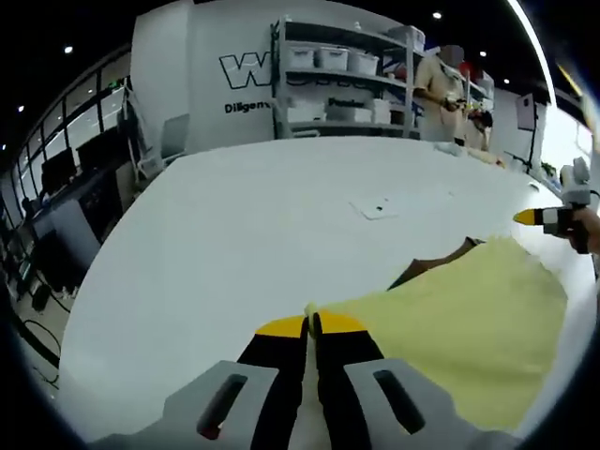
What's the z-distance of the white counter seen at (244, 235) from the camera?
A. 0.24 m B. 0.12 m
A
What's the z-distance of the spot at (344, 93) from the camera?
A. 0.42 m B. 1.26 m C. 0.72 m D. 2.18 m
D
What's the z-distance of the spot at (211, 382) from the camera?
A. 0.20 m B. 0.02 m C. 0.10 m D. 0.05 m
D
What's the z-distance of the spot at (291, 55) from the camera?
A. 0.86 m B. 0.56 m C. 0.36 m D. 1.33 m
D
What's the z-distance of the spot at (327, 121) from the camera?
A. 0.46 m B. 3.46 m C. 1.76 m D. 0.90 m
C
